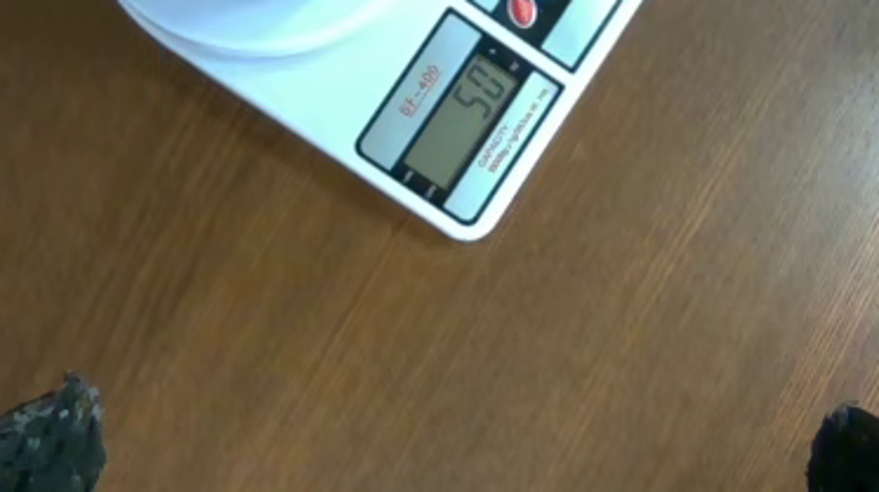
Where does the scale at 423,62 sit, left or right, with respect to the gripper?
Left.
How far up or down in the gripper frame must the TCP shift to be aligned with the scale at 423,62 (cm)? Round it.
2 cm down.
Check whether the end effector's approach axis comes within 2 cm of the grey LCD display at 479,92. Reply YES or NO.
NO.
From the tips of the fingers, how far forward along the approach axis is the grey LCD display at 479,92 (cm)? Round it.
Around 21 cm.
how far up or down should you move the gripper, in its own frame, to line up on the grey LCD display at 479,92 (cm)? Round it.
3 cm down.
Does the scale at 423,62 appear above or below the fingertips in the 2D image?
Above.
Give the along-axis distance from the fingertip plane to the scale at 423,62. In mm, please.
Around 217 mm.
